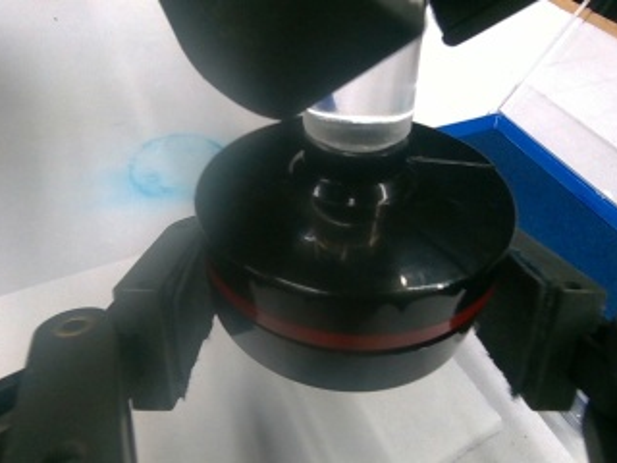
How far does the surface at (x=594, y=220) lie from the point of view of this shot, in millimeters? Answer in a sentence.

It's about 180 millimetres away.

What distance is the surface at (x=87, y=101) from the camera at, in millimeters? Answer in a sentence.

The camera is 210 millimetres from the surface at (x=87, y=101).

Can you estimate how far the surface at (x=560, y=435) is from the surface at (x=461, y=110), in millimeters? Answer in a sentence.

They're about 182 millimetres apart.

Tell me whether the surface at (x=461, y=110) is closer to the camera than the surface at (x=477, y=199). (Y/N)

N

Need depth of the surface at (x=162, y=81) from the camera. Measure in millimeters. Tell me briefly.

About 229 millimetres.

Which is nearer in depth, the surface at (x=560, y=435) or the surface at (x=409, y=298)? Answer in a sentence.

The closer one is the surface at (x=409, y=298).

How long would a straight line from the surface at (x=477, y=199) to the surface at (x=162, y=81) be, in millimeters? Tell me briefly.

About 200 millimetres.

